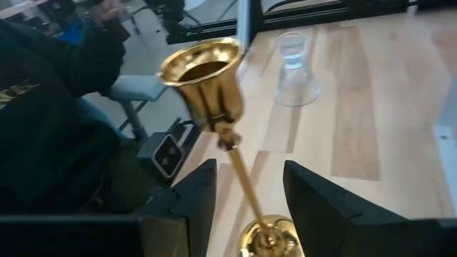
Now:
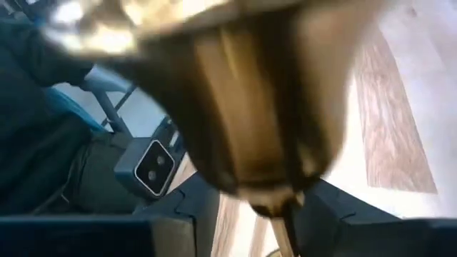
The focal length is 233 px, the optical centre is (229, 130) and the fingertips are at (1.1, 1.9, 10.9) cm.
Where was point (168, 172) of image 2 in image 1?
[178, 161]
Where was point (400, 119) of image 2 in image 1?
[365, 126]
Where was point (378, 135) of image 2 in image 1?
[345, 138]
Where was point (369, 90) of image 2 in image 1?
[345, 102]
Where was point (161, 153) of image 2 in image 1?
[172, 146]
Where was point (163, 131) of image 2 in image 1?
[176, 129]
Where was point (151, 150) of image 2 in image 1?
[166, 142]
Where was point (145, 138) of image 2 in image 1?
[161, 132]
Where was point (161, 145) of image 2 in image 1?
[172, 140]
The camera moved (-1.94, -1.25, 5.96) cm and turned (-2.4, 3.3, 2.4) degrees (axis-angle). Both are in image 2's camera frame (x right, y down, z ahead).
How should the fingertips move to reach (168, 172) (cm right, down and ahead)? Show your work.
Match in image 1: (178, 161)
Lens distortion: small
Without the rotation = (178, 161) rotated by (2.4, -3.3, -2.4) degrees = (165, 154)
Parallax in y = 154 - 172 = -18 px
Pixels from centre = 154 - 130 = 24 px
Depth = (focal length · move down - pixels from centre · move ahead) / parallax = (233 · (-1.25) - 24 · 5.96) / (-18) = (-291.25 - 143.04) / (-18) = -434.29 / (-18) = 24.1 cm
Right of the camera = (x - centre x) · depth / focal length = (168 - 229) · 24.1 / 233 = -6.3 cm
Down from the camera = (y - centre y) · depth / focal length = (172 - 130) · 24.1 / 233 = 4.3 cm
Offset = (right, down, depth) - fingertips = (-6.3, 4.3, 24.1) - (1.1, 1.9, 10.9) = (-7.4, 2.4, 13.2) cm
Would the fingertips close on that exact spot? no
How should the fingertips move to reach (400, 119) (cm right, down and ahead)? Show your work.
Match in image 1: (365, 126)
Lens distortion: small
Without the rotation = (365, 126) rotated by (2.4, -3.3, -2.4) degrees = (347, 111)
Parallax in x = 347 - 400 = -53 px
Pixels from centre = 347 - 229 = 118 px
Depth = (focal length · move right - pixels from centre · move ahead) / parallax = (233 · (-1.94) - 118 · 5.96) / (-53) = (-452.02 - 703.28) / (-53) = -1155.3 / (-53) = 21.8 cm
Right of the camera ≈ 16.3 cm
Down from the camera ≈ -1.0 cm
Offset = (right, down, depth) - fingertips = (16.3, -1.0, 21.8) - (1.1, 1.9, 10.9) = (15.2, -2.9, 10.9) cm
Would the fingertips close on that exact spot? no
